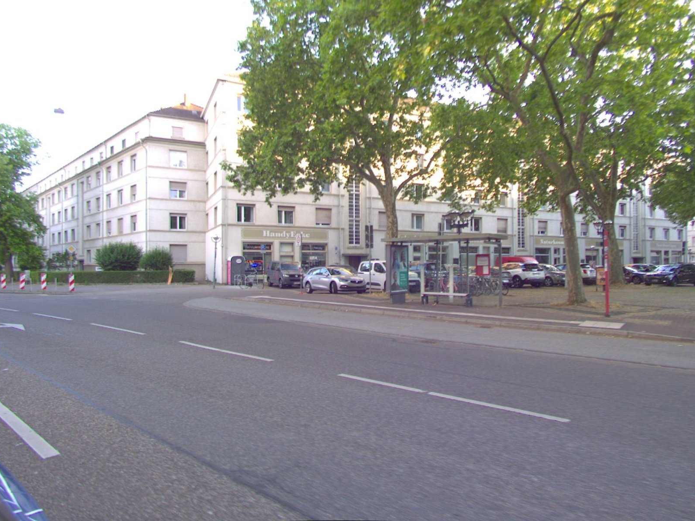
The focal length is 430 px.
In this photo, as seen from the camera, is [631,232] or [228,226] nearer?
[228,226]

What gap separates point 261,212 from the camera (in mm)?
36630

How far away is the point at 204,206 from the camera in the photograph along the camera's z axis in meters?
43.3

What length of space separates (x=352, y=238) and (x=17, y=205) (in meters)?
35.3

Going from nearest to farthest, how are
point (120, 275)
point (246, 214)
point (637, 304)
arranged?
point (637, 304) < point (120, 275) < point (246, 214)

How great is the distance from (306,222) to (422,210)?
12.6m

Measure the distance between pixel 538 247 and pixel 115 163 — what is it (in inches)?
1929

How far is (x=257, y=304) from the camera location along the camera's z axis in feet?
60.5

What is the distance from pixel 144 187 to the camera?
41.7 metres

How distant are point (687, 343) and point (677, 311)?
4979 millimetres

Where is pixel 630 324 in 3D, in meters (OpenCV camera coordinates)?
(7.01, 1.54, 10.84)

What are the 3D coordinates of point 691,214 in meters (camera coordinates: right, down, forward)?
(33.48, -4.34, 42.63)

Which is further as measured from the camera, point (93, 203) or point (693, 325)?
point (93, 203)

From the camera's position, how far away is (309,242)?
38.5 m

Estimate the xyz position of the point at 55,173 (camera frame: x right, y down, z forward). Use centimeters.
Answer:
(-4437, -1282, 6520)

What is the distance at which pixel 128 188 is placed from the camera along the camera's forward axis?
4451 centimetres

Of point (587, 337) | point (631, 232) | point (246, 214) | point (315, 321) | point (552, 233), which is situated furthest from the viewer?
point (631, 232)

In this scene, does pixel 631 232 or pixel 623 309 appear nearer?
pixel 623 309

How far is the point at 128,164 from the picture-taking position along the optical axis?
44.6m

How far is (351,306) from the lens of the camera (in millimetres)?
16133

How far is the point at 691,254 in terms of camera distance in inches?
2718

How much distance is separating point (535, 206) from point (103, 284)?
37.2 meters

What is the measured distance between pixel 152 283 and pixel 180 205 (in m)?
10.7
